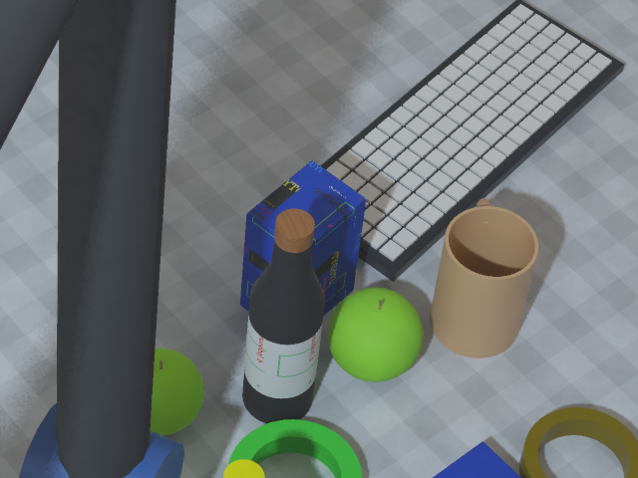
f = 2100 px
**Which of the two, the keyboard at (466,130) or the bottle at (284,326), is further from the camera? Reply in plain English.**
The keyboard is more distant.

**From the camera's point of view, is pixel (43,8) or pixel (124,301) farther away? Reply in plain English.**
Farther: pixel (124,301)

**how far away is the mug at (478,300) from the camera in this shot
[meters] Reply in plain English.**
1.76 meters, roughly.

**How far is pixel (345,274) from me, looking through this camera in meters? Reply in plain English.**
Close to 1.82 meters.

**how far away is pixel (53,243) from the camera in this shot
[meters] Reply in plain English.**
It's roughly 1.87 meters from the lens.

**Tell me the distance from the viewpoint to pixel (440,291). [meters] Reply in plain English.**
I'd estimate 1.79 meters.

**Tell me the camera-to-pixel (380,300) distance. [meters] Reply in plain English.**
It's roughly 1.75 meters from the lens.

